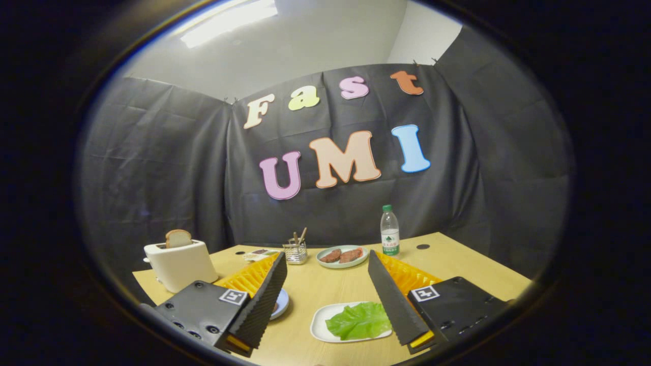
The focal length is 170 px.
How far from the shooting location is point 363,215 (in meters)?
0.890

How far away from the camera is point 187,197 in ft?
2.535

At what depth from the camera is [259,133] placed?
112.5cm

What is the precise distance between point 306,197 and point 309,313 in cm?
76.1

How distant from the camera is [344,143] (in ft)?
3.090

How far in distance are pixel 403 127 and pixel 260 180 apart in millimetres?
1004

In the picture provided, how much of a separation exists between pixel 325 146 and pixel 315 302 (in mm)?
894

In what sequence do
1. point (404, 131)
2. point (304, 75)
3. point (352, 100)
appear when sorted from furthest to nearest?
point (304, 75) > point (352, 100) > point (404, 131)

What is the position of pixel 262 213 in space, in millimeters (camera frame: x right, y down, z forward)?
(-460, 189, 1057)

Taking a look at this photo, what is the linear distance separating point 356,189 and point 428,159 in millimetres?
461

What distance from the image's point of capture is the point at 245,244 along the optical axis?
1.045 metres

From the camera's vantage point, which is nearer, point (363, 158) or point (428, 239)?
point (428, 239)

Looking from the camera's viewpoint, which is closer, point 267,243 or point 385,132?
point 385,132

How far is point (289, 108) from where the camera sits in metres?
1.073

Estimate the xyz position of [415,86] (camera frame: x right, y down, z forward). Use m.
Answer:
(0.597, -0.831, 0.830)

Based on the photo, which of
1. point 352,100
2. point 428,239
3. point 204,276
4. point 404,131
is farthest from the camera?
point 352,100

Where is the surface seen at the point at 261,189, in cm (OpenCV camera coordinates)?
(-46.9, -0.2, 107.1)

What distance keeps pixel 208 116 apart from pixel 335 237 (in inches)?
57.46

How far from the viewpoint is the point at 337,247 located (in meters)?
0.710

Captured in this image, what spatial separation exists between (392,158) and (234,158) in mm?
1132

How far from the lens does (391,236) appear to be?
507 millimetres

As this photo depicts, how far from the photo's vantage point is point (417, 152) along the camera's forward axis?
2.709ft

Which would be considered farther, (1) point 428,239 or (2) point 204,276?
(1) point 428,239
